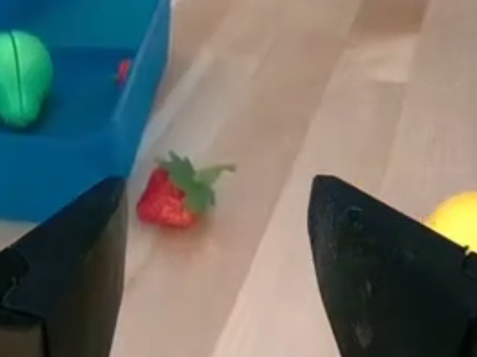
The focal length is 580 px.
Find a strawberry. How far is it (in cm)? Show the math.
Location: (177, 197)
Edges: (147, 184), (213, 199)
Size in pixels = sqrt((213 - 147)^2 + (199 - 184)^2) = 68 px
Physical size: about 3.3 cm
Distance from the camera = focal length * physical size / size in pixels = 580 * 3.3 / 68 = 28.1 cm
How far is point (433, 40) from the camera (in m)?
0.408
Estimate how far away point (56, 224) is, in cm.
8.4
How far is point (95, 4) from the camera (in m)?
0.409
